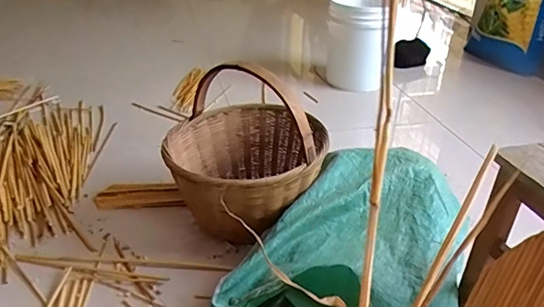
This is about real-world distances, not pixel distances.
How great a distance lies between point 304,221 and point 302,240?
0.140 ft

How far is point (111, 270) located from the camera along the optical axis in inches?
45.27

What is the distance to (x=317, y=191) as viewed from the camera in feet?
3.828

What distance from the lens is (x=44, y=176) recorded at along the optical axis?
1.455 meters

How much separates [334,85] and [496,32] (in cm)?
91.2

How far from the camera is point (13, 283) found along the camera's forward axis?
1.118m

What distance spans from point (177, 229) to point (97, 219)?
0.235 metres

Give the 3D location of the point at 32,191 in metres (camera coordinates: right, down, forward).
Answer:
(-0.706, 0.112, 1.407)

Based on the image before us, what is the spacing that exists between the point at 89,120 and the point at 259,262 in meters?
1.107

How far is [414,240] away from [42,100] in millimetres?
1630

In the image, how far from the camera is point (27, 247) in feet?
4.083

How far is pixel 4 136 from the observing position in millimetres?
1662

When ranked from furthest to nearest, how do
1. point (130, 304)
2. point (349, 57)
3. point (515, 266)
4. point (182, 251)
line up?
point (349, 57)
point (182, 251)
point (130, 304)
point (515, 266)

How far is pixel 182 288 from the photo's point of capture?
112.0cm

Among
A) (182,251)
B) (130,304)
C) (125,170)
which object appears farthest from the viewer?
(125,170)

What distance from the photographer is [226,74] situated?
6.964ft

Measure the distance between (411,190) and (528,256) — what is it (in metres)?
0.480

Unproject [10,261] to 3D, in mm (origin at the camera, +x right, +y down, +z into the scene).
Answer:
(-633, 262, 1158)

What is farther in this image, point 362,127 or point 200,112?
point 362,127

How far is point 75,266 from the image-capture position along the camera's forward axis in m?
1.150

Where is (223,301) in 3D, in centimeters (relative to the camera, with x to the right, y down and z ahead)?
(-9.6, 29.2, 94.4)

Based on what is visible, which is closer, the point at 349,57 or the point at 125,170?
the point at 125,170
